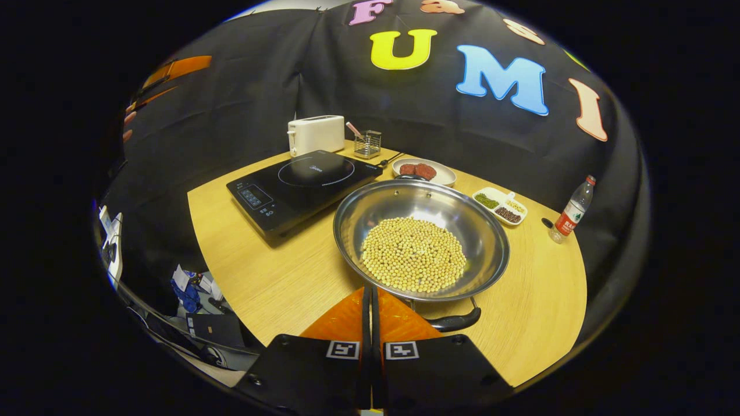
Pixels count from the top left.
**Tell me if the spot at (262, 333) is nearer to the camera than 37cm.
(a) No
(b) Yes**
(b)

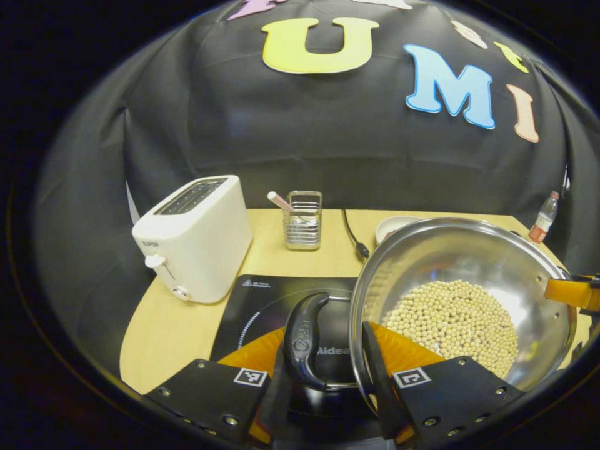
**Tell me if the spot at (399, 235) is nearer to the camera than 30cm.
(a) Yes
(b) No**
(a)

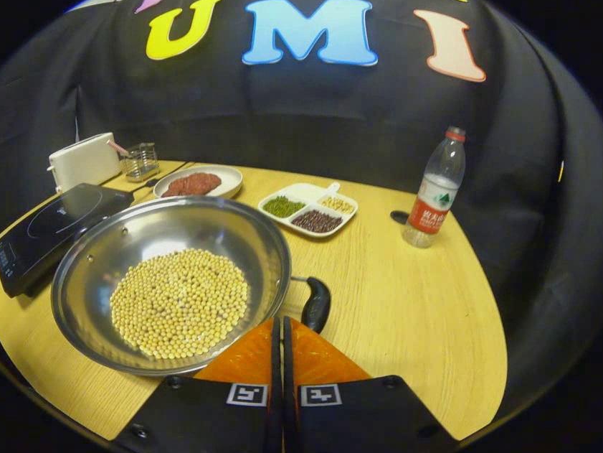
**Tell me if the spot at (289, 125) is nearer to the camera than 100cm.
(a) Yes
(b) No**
(a)

